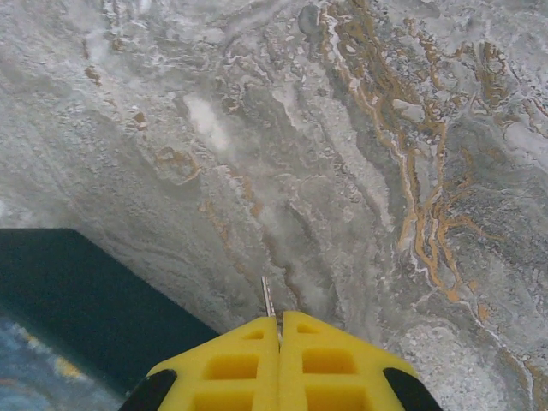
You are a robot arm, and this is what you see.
### Estimate the distance from the camera to the point at (x=93, y=237). [m]
The photo places the point at (x=93, y=237) at a depth of 0.161 meters.

### Could you estimate how far the thin silver metal key at pixel (x=267, y=298) is from the camera, in m?
The distance from the camera to the thin silver metal key at pixel (x=267, y=298) is 0.154 meters.

### How far is the point at (x=199, y=125) from where the picture was taken, in m?
The point at (x=199, y=125) is at a depth of 0.163 meters.

### Roughly how far is the point at (x=358, y=210) from the thin silver metal key at pixel (x=267, y=298) in the actual scene, in m?
The point at (x=358, y=210) and the thin silver metal key at pixel (x=267, y=298) are 0.059 meters apart.

### Guess how far the point at (x=64, y=299) is from the lens. [m]
The depth of the point at (x=64, y=299) is 0.112 meters.

### Tell me how far into the scene the point at (x=522, y=158) sits, measured from the camera. [m]
The point at (x=522, y=158) sits 0.155 meters from the camera.

